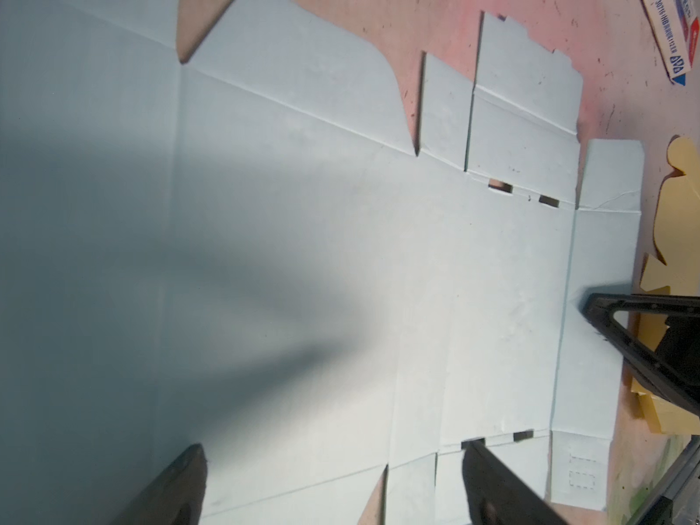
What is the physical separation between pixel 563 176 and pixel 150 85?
0.258 metres

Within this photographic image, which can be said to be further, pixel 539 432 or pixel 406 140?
pixel 539 432

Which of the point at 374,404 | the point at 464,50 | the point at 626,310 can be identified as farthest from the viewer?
the point at 626,310

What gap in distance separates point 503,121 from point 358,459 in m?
0.198

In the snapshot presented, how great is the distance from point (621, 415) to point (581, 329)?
0.616 ft

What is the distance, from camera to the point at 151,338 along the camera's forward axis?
0.299 ft

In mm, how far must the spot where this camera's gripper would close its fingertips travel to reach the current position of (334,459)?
47

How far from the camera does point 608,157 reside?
238 mm

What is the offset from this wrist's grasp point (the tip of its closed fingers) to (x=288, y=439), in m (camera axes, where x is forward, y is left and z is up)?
(0.027, 0.019, -0.011)

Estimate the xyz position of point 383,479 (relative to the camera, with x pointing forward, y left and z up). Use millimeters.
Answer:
(144, -17, -104)

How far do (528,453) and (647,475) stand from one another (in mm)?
334

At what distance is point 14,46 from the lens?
0.251 ft

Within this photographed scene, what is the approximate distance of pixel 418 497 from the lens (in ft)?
0.514

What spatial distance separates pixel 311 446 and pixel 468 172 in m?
0.156

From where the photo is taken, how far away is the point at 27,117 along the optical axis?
7.7 cm

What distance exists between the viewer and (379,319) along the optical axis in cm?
14.2

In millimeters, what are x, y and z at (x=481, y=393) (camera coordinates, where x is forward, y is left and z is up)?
(183, -81, -77)

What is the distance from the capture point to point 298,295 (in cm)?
11.9

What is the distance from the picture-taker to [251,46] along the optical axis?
0.360 feet

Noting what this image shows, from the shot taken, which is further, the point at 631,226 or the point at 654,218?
the point at 654,218

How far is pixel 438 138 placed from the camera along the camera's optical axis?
0.532 ft

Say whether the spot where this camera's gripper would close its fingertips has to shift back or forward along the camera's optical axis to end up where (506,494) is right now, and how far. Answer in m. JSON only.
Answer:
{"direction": "back", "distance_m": 0.021}

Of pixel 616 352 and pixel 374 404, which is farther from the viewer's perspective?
pixel 616 352

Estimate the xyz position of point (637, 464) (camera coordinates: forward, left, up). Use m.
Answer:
(0.359, -0.345, -0.227)

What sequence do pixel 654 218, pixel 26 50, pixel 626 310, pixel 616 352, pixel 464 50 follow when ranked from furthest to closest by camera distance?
pixel 654 218 → pixel 616 352 → pixel 626 310 → pixel 464 50 → pixel 26 50

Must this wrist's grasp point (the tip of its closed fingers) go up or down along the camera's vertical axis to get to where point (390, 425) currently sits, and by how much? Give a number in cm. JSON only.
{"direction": "down", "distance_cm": 2.0}

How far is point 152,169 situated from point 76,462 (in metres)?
0.087
